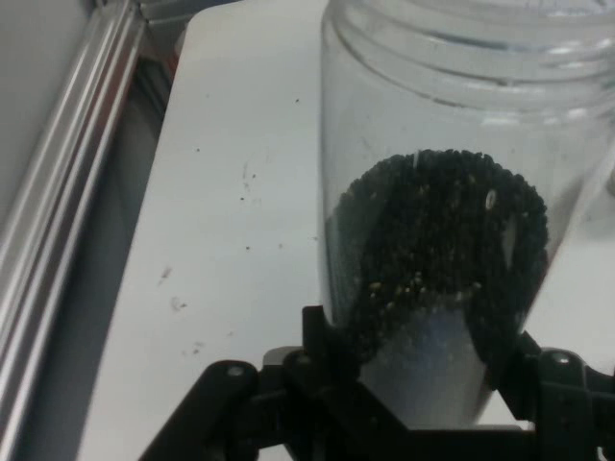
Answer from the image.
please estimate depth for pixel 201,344 about 45.5 centimeters
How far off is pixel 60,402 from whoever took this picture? about 64.7 centimeters
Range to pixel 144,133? about 104.4 centimeters
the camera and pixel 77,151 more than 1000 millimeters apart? no
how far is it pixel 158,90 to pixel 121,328 about 67.0 centimeters
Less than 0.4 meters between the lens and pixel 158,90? no
